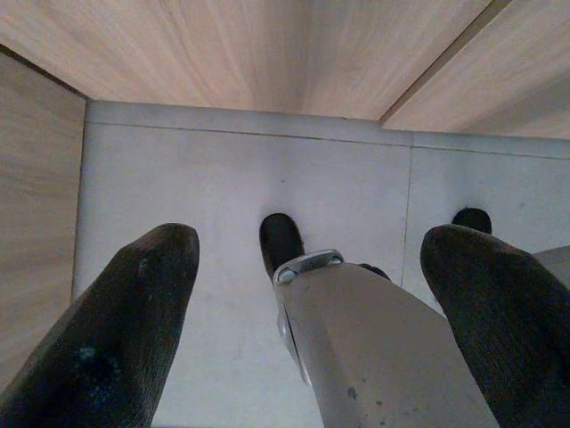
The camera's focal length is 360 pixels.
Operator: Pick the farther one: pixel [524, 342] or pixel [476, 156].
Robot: Pixel [476, 156].
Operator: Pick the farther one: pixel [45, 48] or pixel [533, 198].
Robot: Pixel [533, 198].
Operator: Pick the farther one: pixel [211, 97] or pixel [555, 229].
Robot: Pixel [555, 229].
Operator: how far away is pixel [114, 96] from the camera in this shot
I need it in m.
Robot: ~0.572 metres.
